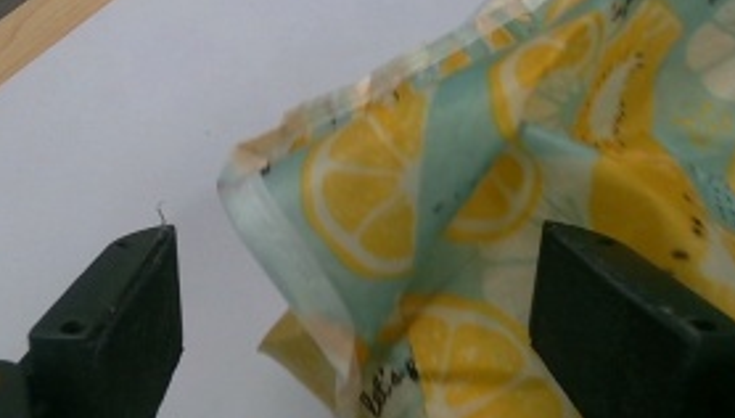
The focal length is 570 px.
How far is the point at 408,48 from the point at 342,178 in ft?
0.61

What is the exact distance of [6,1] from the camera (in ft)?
3.98

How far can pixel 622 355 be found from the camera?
0.08 meters

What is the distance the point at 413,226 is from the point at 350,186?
13 millimetres

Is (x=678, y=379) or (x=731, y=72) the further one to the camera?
(x=731, y=72)

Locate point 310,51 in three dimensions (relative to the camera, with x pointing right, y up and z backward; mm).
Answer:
(-28, 74, -272)

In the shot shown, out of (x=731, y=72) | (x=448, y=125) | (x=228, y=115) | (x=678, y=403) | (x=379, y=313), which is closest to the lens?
(x=678, y=403)

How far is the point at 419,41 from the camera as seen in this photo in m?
0.27

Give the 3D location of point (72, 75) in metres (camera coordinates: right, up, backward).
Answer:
(-0.150, 0.068, -0.278)

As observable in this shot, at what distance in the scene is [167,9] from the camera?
296 mm

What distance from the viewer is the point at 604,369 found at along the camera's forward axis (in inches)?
3.32

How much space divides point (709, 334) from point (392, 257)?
0.05 m

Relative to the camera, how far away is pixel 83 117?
263 mm

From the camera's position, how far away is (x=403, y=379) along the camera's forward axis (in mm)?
106

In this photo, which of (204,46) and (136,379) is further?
(204,46)

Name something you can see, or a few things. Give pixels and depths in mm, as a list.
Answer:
- cloth [532, 178]: 110 mm

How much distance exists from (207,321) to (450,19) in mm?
175

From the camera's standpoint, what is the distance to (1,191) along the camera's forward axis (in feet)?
0.80
